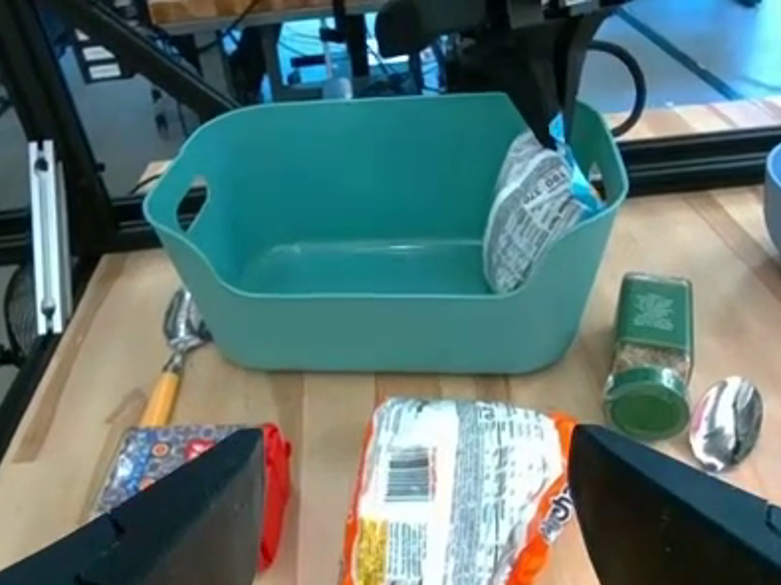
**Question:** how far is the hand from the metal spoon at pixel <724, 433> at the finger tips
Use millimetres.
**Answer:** The gap is 292 mm.

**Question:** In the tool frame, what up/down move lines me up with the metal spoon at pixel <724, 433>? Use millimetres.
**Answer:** It's 103 mm down in the gripper's frame.

